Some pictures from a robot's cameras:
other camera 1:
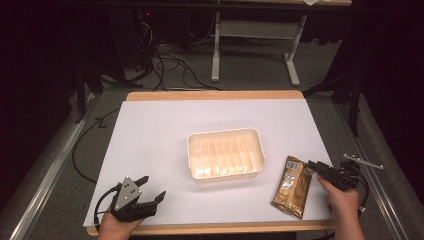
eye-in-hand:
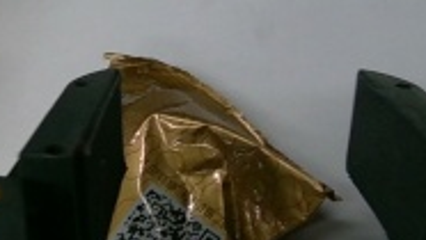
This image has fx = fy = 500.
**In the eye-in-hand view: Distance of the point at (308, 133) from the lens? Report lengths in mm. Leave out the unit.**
138

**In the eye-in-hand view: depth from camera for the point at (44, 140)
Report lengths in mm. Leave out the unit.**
75

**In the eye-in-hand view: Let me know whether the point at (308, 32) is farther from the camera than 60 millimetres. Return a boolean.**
true

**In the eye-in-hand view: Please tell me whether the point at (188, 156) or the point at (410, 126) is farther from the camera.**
point at (188, 156)

